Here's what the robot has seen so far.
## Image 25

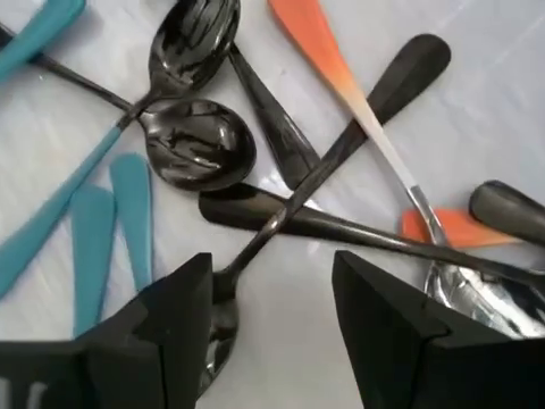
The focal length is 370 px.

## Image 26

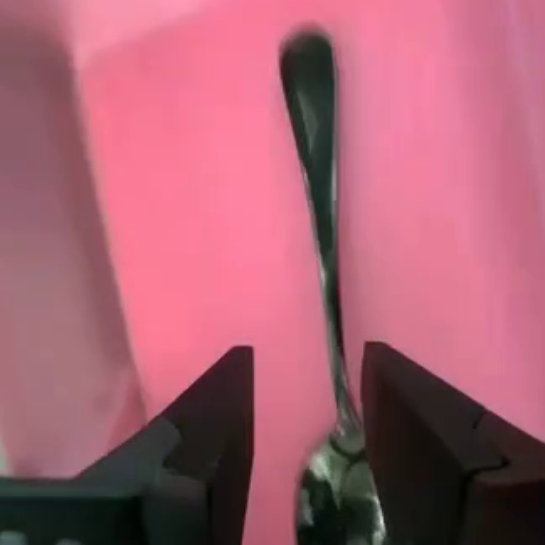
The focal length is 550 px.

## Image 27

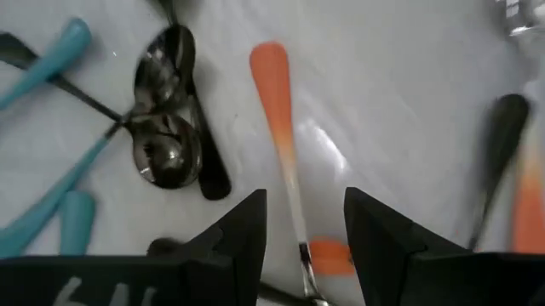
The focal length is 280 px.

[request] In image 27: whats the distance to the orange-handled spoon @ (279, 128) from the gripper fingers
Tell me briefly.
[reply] Looks like 2.4 in.
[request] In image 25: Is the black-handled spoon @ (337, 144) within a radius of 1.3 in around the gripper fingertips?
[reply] no
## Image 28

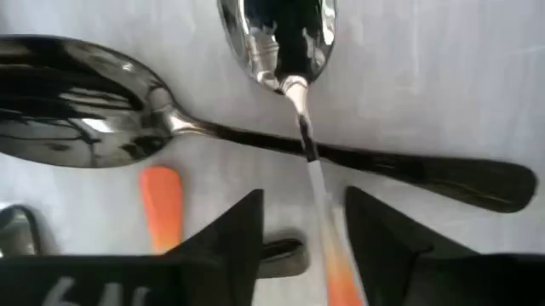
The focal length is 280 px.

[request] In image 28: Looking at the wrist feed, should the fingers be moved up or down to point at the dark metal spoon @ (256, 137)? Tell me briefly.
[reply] Direction: up.
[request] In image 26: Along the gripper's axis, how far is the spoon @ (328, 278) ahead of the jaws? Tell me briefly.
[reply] 3.1 in from the fingertips.
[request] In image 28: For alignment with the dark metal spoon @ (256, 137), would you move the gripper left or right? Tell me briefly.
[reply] Hmm, left.
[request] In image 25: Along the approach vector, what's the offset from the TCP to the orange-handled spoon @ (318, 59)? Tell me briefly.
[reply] Approx. 3.3 in.
